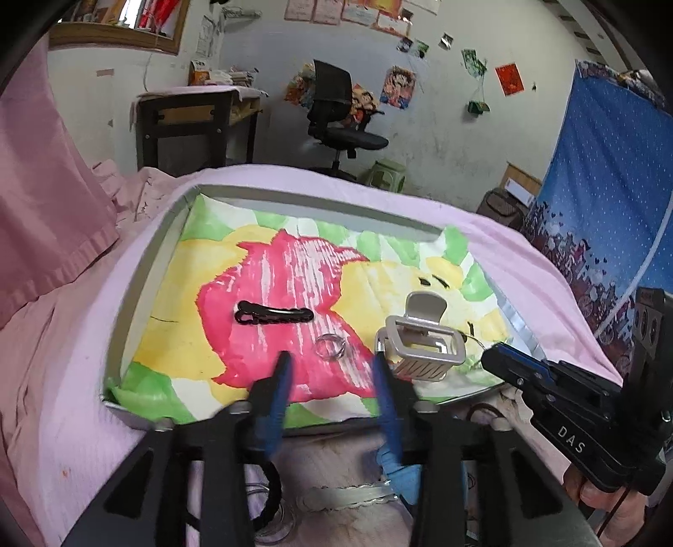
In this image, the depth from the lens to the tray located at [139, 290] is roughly 13.1 centimetres.
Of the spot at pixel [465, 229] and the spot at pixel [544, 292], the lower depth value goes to the spot at pixel [544, 292].
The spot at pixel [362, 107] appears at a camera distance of 166.0 centimetres.
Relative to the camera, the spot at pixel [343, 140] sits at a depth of 144.6 centimetres.
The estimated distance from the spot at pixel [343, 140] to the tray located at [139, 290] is 164.4 centimetres.
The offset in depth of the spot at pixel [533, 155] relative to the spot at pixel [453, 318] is 167.8 centimetres.
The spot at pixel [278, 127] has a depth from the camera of 170.0 centimetres.
